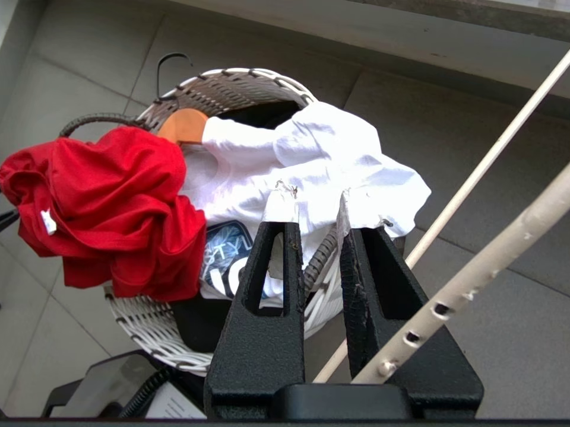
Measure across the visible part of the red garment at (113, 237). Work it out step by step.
Actual size ≈ 17.0 cm
Edges: (82, 142), (133, 295)
Apparent size = √((133 - 82)² + (295 - 142)²) = 161 px
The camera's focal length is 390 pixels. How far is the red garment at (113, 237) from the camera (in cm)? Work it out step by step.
Depth = focal length · actual size / apparent size = 390 · 17.0 / 161 = 41.2 cm
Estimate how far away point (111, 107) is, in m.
1.062
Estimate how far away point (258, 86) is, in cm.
43.6
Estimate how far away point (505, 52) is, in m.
0.464
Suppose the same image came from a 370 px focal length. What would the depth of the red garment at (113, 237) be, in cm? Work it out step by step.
Depth = focal length · actual size / apparent size = 370 · 17.0 / 161 = 39.1 cm
